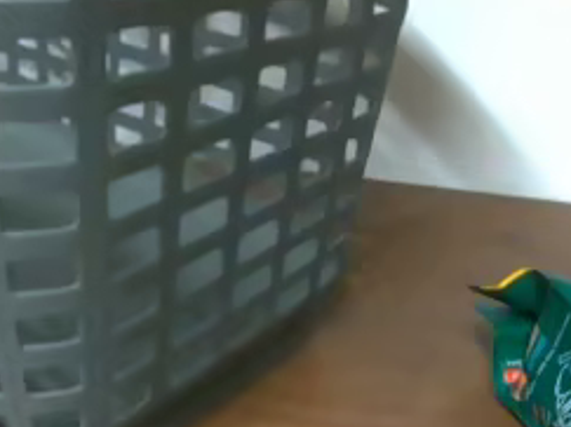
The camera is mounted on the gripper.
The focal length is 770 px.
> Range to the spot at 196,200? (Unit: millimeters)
279 millimeters
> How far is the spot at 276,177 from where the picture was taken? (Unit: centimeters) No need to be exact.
32 centimeters
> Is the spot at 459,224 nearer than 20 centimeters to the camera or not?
no
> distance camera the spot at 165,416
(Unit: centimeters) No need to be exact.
36 centimeters
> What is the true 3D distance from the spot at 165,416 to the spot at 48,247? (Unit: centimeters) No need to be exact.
15 centimeters
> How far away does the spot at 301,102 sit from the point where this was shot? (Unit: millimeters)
305 millimeters
